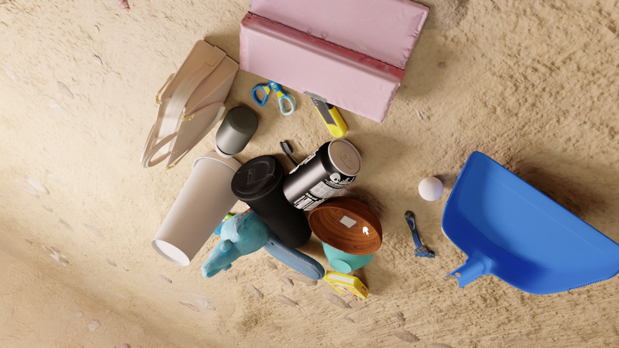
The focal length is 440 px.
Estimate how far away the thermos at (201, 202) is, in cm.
89.9
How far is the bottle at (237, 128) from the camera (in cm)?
81.3
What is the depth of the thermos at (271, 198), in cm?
90.9
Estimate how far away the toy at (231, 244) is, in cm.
96.6
